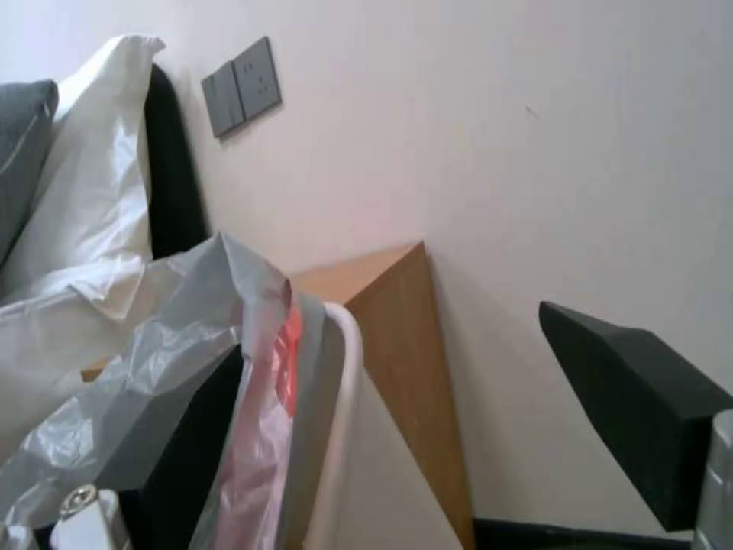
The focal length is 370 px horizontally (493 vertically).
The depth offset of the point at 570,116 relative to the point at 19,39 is -490 mm.
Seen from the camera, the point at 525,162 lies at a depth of 513 mm.
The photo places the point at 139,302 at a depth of 632 mm.
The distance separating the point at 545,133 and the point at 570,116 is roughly 32 mm.
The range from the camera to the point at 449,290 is 596 mm.
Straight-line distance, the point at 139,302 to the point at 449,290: 523 mm.
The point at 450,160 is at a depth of 558 mm.
